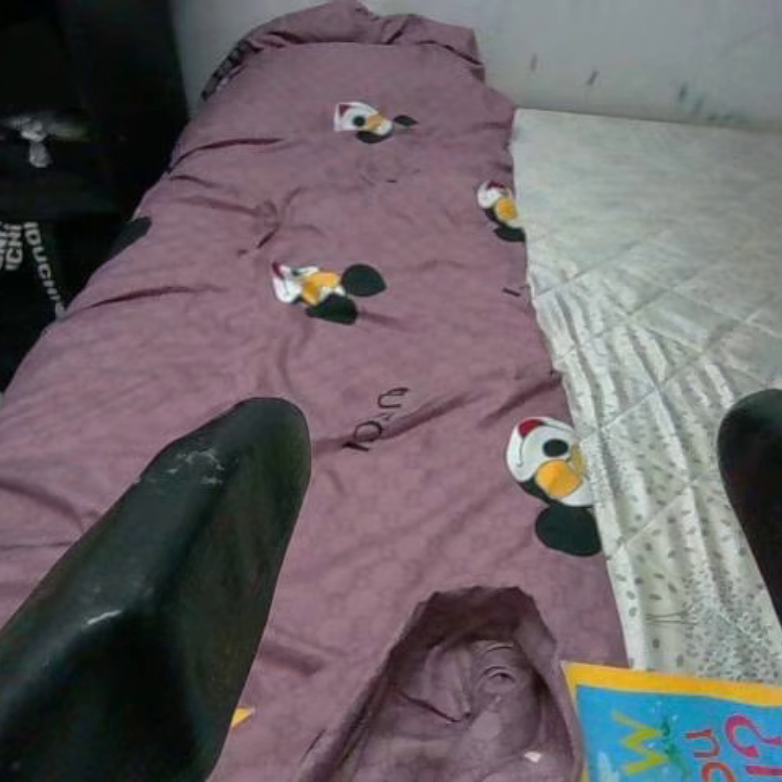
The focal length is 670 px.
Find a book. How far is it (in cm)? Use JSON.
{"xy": [652, 725], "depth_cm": 38.3}
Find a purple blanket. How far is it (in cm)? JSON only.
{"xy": [326, 259], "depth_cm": 74.7}
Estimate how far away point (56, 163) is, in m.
1.00
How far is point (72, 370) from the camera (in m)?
0.58
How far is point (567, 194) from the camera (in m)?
1.00
